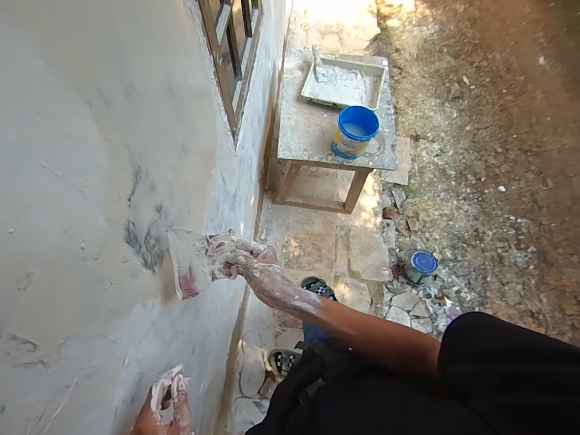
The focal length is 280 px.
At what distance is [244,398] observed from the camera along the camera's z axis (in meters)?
1.327

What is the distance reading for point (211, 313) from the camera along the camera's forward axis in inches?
32.60

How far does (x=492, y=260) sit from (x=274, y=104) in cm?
174.9

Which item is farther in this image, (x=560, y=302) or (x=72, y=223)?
(x=560, y=302)

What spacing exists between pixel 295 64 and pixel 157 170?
1.277m

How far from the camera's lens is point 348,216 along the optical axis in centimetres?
170.4

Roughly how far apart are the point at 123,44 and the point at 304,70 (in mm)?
1266

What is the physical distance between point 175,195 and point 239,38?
723mm

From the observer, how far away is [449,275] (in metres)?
1.779

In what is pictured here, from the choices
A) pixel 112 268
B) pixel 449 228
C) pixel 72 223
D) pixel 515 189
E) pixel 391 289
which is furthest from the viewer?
pixel 515 189

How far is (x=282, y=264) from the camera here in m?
1.563

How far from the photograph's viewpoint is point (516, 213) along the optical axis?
2017 mm

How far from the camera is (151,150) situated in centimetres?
39.7

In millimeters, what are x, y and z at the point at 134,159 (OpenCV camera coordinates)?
(-200, -74, 355)

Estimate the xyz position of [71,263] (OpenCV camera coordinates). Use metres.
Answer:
(-0.212, 0.044, 0.268)

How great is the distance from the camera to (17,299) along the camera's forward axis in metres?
0.219

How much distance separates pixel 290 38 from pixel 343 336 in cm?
246.1

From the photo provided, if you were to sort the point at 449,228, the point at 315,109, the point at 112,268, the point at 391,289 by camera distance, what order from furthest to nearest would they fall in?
the point at 449,228 → the point at 391,289 → the point at 315,109 → the point at 112,268

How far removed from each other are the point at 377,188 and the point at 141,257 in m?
1.649

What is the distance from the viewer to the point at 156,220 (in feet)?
1.396

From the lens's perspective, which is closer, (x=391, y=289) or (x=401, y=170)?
(x=391, y=289)

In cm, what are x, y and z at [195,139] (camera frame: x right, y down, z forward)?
(-18.9, -15.6, 55.6)

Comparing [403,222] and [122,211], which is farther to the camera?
[403,222]
